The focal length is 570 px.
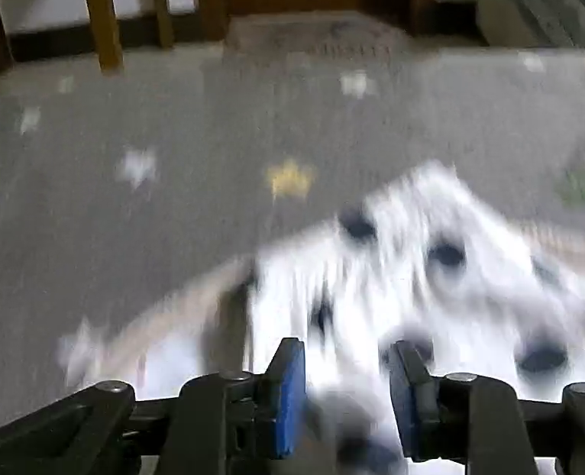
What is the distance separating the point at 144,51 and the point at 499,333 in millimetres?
2103

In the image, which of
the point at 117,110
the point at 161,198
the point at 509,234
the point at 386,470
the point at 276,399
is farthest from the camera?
the point at 117,110

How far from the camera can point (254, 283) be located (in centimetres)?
22.1

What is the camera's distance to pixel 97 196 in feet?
0.917

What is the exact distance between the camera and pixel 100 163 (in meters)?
0.300

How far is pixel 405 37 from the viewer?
2.021 metres

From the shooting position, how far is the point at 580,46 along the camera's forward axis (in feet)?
3.902

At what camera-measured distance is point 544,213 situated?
252 millimetres

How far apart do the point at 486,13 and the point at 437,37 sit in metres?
0.257

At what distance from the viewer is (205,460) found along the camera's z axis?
7.4 cm

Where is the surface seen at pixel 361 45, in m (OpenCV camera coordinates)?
(0.246, -0.700, 1.975)

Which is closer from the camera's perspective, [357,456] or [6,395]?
[357,456]

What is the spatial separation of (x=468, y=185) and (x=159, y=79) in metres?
0.222

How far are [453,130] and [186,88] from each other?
17.4cm

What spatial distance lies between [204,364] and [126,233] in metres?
0.086

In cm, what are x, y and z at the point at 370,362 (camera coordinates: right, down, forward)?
(2.6, 4.3, 19.2)

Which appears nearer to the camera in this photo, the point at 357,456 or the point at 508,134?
the point at 357,456

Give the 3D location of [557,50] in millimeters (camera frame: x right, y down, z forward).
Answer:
(688, -488, 1311)

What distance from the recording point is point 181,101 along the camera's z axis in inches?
13.70

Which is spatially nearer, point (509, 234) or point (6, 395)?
point (6, 395)

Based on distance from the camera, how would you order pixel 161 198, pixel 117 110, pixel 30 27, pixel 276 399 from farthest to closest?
pixel 30 27
pixel 117 110
pixel 161 198
pixel 276 399

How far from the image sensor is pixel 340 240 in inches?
9.21

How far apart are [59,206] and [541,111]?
11.27 inches
